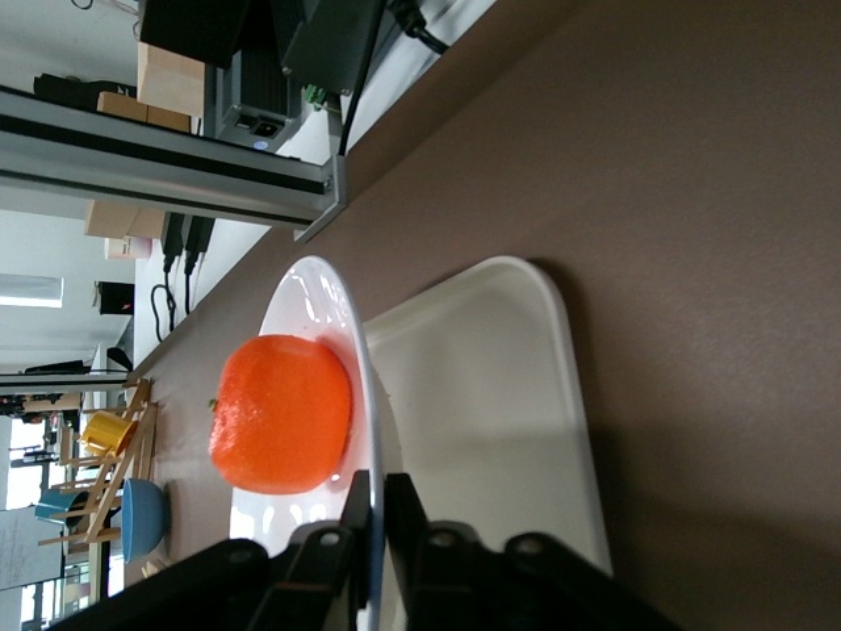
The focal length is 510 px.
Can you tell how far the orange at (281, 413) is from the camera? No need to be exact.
20 cm
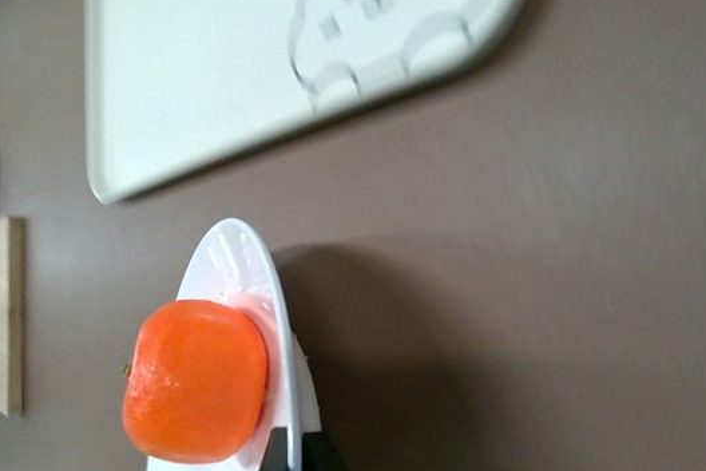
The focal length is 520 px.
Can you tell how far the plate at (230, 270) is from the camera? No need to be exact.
23 cm
